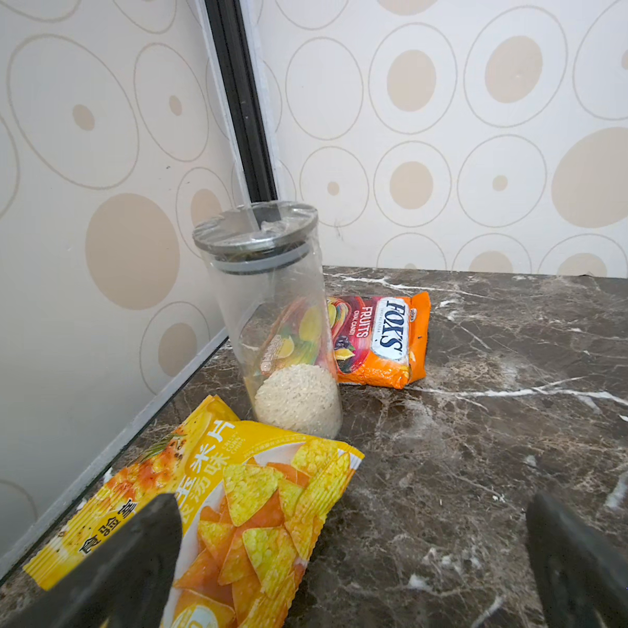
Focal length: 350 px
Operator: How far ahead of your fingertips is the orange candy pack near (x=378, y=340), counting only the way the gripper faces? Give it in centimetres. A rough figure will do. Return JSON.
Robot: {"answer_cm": 20}
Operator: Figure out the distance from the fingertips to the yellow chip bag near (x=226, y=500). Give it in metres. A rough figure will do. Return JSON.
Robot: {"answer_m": 0.12}
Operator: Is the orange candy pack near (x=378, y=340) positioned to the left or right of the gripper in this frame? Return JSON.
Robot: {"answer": "right"}
